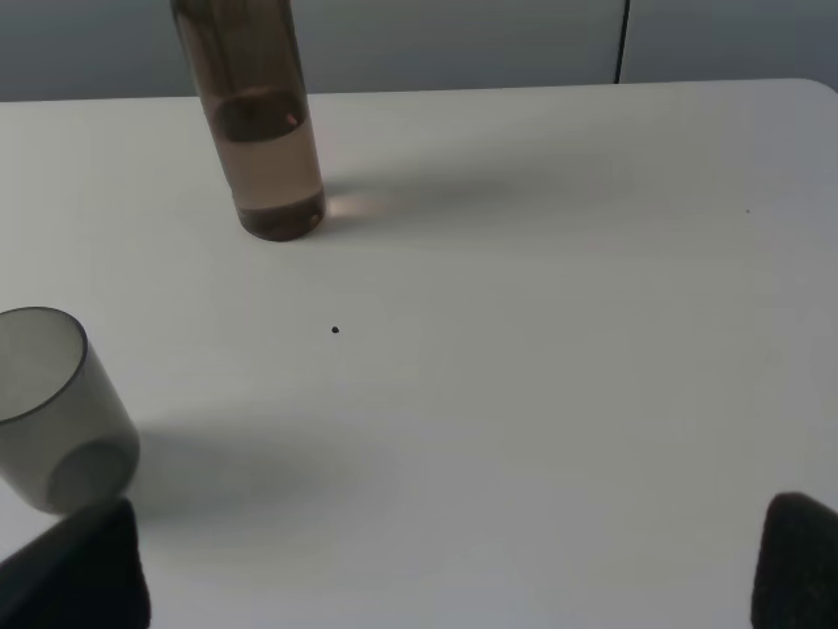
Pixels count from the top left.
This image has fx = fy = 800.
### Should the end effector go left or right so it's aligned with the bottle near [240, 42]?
Left.

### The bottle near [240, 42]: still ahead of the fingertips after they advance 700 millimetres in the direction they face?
Nope.

